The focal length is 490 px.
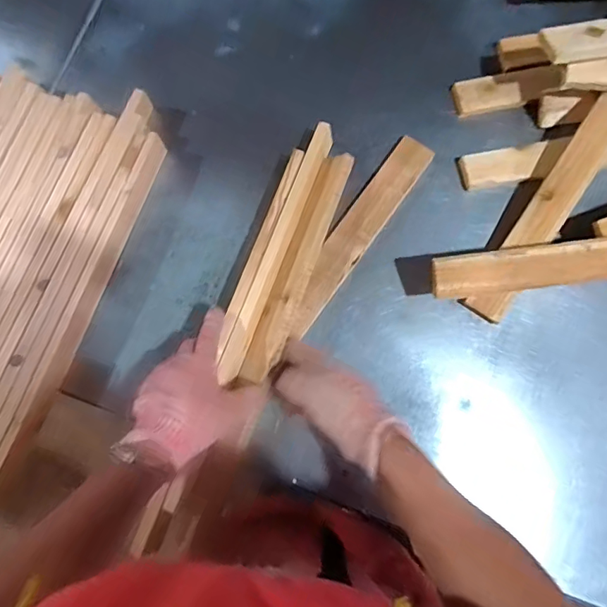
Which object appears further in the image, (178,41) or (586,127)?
(178,41)

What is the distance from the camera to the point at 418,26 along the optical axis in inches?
27.98

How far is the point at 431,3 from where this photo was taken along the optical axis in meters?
0.718

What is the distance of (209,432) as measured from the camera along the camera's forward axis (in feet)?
1.655

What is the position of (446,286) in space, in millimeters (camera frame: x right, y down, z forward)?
(165, -23, 568)

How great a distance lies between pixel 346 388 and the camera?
488mm

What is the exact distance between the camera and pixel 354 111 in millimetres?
707

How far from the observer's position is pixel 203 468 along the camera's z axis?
55.9cm

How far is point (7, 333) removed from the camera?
0.591 m

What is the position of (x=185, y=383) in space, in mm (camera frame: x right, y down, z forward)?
(-126, 81, 518)

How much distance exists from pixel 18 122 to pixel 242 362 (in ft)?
1.489

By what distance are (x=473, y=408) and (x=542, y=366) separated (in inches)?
4.10

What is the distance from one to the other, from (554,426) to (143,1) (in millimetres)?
852

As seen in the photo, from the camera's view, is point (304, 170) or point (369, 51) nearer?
point (304, 170)

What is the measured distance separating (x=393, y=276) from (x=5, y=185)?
1.743 ft

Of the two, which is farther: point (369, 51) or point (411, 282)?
point (369, 51)

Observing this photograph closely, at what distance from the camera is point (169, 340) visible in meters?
0.638

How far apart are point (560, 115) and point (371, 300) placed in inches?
14.37

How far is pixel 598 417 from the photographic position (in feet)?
2.064

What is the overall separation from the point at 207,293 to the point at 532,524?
489 millimetres

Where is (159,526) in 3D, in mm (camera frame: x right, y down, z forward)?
(-154, 234, 532)
